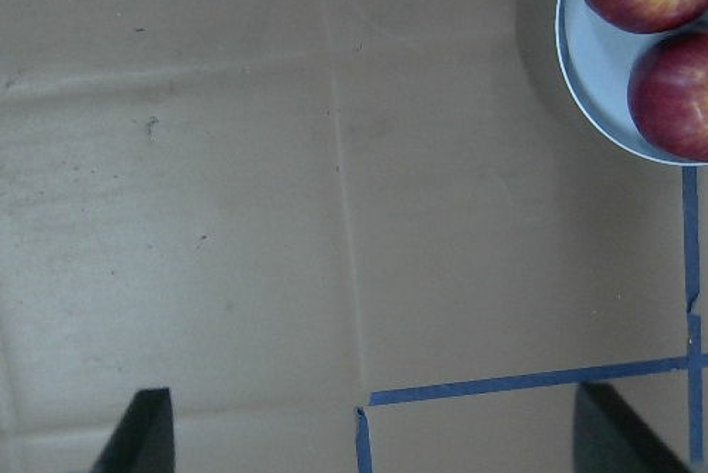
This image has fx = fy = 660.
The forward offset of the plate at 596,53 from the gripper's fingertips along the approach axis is 10.7 inches.
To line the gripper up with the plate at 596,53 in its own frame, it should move 6.3 inches to the right and 4.0 inches up.
